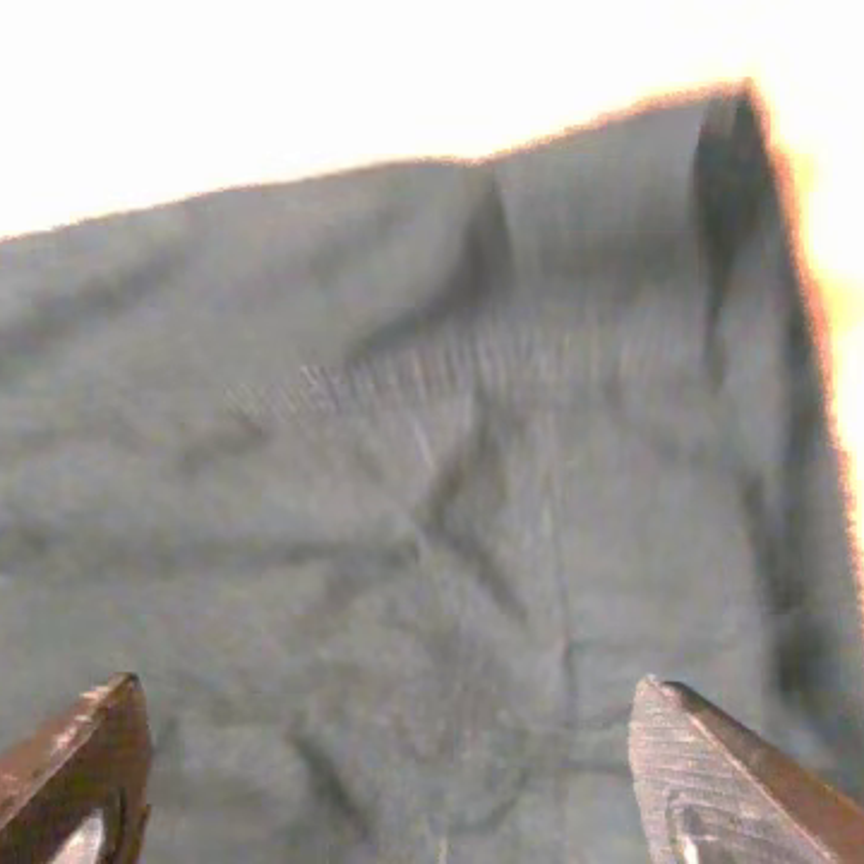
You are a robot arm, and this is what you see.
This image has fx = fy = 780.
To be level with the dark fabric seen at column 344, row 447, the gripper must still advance 12.8 cm.
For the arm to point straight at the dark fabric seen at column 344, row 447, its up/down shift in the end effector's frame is 2.6 cm down.
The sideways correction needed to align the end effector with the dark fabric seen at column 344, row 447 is 1.9 cm to the left.
